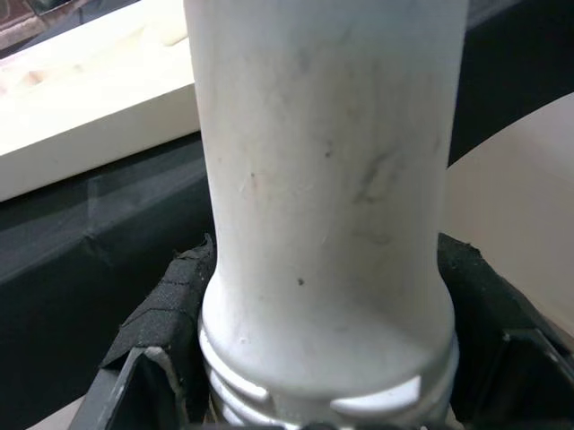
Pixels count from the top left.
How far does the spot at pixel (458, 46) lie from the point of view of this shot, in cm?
Depth: 5.7 centimetres.
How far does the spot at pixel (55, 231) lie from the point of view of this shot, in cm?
Depth: 22.1 centimetres.
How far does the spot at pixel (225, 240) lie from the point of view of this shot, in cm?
Depth: 6.2 centimetres.
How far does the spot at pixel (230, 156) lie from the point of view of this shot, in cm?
Depth: 5.7 centimetres.
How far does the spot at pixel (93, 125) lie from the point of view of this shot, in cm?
Depth: 24.1 centimetres.
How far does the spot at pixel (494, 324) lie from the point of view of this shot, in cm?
Depth: 6.2 centimetres.
